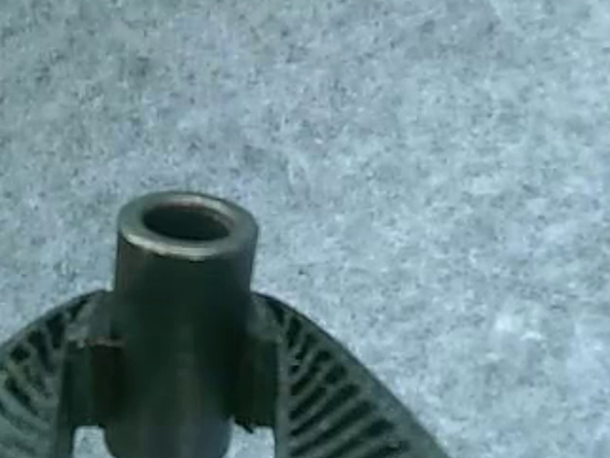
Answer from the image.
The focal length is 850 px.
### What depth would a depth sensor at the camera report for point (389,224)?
about 18.4 centimeters

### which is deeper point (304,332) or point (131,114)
point (131,114)

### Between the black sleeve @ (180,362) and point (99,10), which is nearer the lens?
the black sleeve @ (180,362)

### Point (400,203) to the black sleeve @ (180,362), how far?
about 8.4 centimeters

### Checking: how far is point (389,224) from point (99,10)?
about 10.0 centimeters

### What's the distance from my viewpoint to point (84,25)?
about 22.2 centimeters

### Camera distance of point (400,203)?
about 18.4 centimeters

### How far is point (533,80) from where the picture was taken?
about 18.3 centimeters

